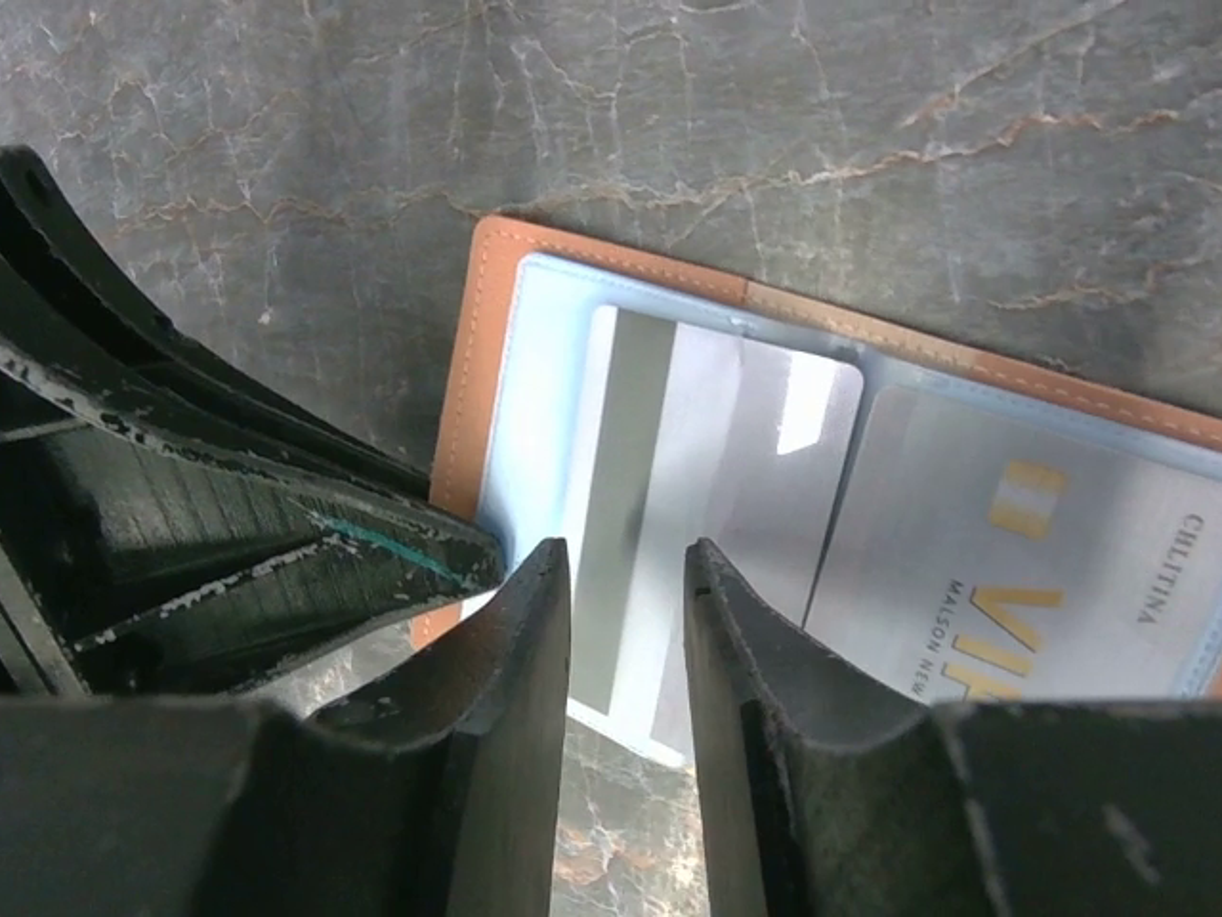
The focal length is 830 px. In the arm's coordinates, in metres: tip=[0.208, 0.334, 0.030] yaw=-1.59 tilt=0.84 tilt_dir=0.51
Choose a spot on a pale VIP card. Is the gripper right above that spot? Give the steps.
Pale VIP card: pixel (1030, 574)
Going straight down, the gripper lands at: (666, 533)
Gap right in the picture ≈ 0.065 m
Gap up in the picture ≈ 0.000 m
Picture right, in the arm's axes = (cos(yaw), sin(yaw)) = (cos(-1.59), sin(-1.59)) = (-0.019, -1.000)
Picture up, in the arm's axes = (-sin(yaw), cos(yaw)) = (1.000, -0.019)
Move = gap right × picture right + gap up × picture up = 0.065 × (-0.019, -1.000) + 0.000 × (1.000, -0.019) = (-0.001, -0.065) m
New position = tip + move = (0.208, 0.334) + (-0.001, -0.065) = (0.207, 0.269) m
Distance to move = √((-0.001)² + (-0.065)²) = 0.065 m
Lined up (within 0.02 m)? 0.065 ≥ 0.02, so no
